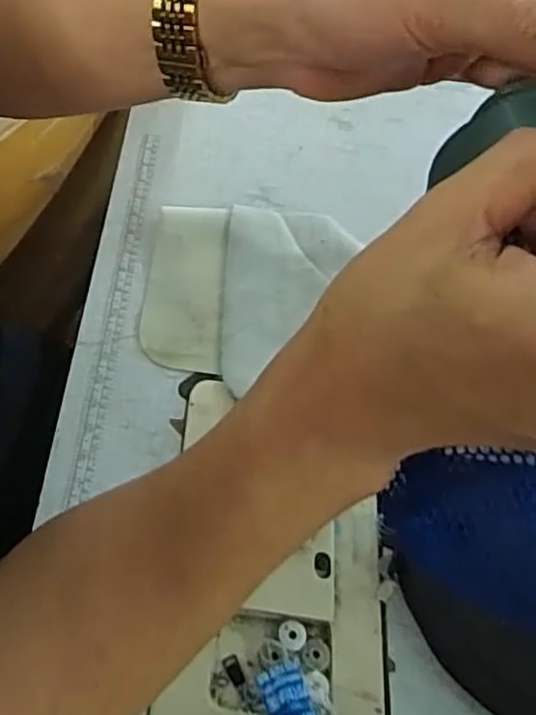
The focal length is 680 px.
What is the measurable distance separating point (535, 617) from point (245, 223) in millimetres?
435

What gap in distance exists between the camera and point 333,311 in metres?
0.216

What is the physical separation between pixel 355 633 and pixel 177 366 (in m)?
0.269

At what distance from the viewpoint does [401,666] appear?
577 millimetres

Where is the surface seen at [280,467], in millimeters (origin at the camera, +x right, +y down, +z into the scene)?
(2, 34, 226)

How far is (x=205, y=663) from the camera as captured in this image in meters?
0.552

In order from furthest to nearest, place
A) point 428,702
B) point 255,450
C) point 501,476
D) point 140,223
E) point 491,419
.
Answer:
point 140,223
point 501,476
point 428,702
point 255,450
point 491,419

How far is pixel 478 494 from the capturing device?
0.640 m

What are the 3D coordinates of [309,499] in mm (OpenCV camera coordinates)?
(12, 46, 236)

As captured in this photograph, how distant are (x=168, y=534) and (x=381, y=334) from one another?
10.6 centimetres

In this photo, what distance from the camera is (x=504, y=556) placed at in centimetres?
61.4

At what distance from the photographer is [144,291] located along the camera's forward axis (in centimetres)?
68.3

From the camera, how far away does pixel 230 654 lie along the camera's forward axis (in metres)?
0.555

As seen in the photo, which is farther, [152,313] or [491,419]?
[152,313]

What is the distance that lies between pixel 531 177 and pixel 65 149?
0.646m

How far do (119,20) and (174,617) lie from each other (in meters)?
0.239

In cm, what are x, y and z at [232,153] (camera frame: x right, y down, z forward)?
(-4.4, -24.6, 79.6)

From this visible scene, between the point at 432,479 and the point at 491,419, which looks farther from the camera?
the point at 432,479

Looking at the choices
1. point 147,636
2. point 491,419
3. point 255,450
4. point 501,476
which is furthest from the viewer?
point 501,476

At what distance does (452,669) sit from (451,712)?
0.096ft

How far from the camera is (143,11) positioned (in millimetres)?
268

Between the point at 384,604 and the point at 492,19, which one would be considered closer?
the point at 492,19

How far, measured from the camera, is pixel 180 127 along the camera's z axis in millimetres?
800
